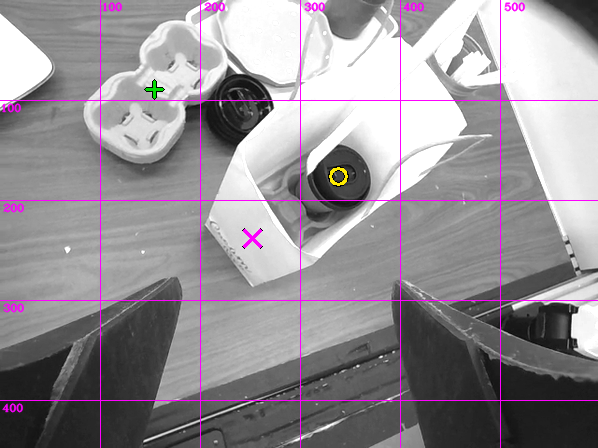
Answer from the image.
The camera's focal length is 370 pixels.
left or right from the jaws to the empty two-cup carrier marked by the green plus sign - left
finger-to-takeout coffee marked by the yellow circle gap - 331 millimetres
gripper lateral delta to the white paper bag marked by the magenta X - left by 43 millimetres
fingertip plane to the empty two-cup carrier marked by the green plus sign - 371 millimetres
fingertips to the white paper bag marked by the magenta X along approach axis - 153 millimetres
